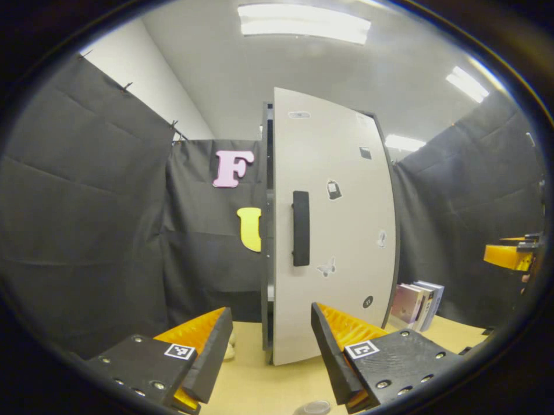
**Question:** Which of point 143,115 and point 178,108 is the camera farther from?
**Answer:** Point 178,108

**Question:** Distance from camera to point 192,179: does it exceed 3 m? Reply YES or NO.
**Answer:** NO

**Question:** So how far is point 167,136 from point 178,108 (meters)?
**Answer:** Approximately 1.21 m

